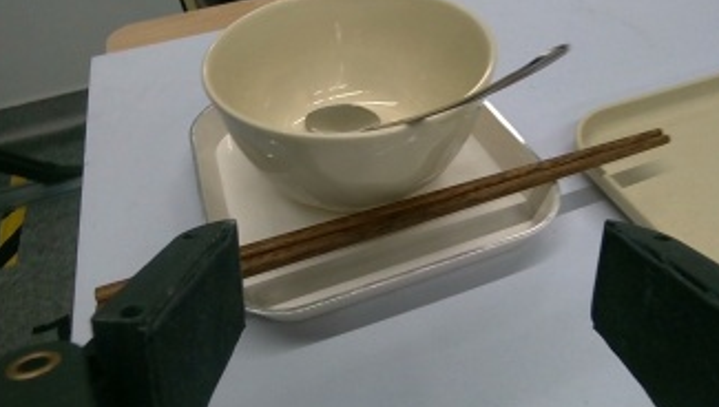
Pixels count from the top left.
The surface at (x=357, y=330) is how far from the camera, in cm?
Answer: 18.5 cm
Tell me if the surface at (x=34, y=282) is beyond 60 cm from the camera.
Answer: yes
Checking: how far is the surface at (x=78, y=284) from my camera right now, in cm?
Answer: 21.0 cm
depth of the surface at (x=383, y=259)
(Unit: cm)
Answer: 20.5 cm
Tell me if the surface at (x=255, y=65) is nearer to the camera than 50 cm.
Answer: yes
